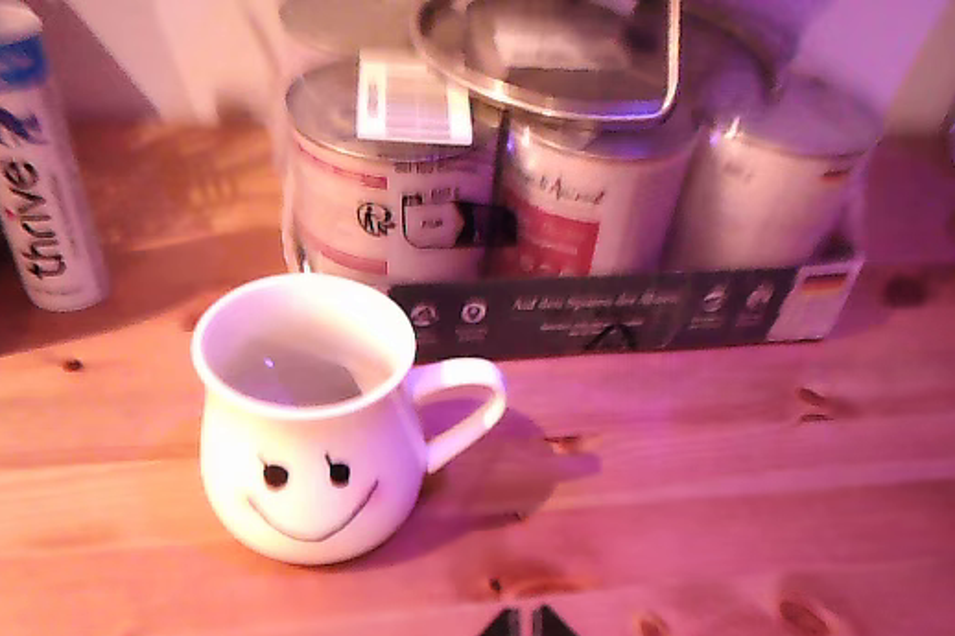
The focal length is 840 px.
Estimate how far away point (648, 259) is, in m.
0.43
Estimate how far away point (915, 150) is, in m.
0.68
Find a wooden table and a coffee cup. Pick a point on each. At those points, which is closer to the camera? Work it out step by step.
Wooden table: pixel (780, 498), depth ≈ 40.1 cm
Coffee cup: pixel (308, 445), depth ≈ 29.5 cm
Comparison: 29.5 < 40.1
Answer: coffee cup
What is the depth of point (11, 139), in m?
0.37
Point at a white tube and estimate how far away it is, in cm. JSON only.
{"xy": [23, 166], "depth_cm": 38.4}
